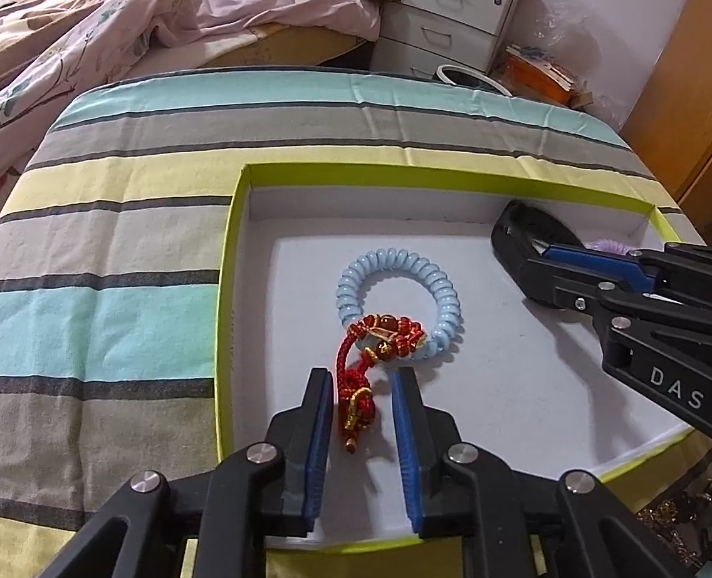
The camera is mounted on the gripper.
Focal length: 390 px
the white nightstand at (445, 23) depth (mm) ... 967
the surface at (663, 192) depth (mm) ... 307
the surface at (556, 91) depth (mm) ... 1141
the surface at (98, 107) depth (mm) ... 228
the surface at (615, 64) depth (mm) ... 1097
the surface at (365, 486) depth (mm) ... 119
